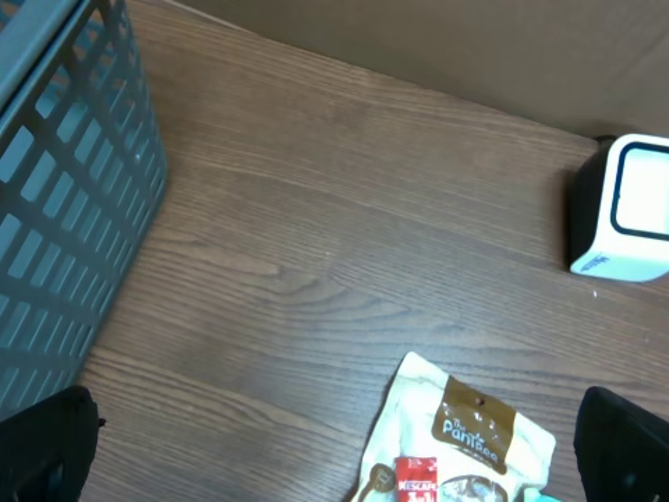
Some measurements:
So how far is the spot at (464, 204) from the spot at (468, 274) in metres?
about 0.075 meters
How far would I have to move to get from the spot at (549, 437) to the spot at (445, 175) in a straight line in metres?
about 0.272 meters
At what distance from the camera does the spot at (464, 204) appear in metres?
about 0.475 meters
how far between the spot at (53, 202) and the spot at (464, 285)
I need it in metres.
about 0.352 meters
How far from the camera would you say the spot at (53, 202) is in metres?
about 0.247 meters
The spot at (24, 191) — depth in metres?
about 0.220 meters
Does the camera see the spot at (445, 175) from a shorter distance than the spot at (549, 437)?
no
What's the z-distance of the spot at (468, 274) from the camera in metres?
about 0.452 meters
